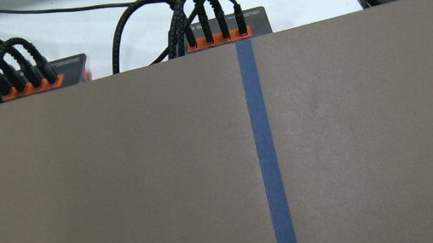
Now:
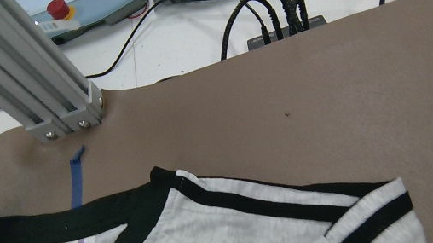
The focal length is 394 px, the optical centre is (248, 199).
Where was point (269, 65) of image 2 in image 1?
out of view
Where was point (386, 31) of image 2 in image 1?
[67, 127]
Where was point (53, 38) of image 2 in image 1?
out of view
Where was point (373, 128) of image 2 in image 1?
out of view
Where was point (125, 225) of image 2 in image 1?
out of view
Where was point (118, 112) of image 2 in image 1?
out of view
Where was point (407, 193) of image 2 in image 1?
out of view
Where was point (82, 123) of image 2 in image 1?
out of view
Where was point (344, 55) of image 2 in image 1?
[11, 155]
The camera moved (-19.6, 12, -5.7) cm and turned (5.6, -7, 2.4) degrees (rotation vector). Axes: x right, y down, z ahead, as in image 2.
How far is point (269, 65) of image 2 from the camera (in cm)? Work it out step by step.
Match in image 1: out of view, so can't triangulate
Depth ~ 33.6 cm
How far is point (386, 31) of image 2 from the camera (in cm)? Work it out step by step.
Match in image 1: (67, 127)
Lens distortion: small
Without the rotation = (67, 127) rotated by (-5.6, 7, -2.4) degrees = (122, 175)
Shift in x = 122 - 386 = -264 px
Pixels from centre = 122 - 248 = -126 px
Depth = (focal length * move right - pixels from centre * move ahead) / shift = (394 * (-19.6) - (-126) * (-5.7)) / (-264) = (-7722.4 - 718.2) / (-264) = -8440.6 / (-264) = 32.0 cm
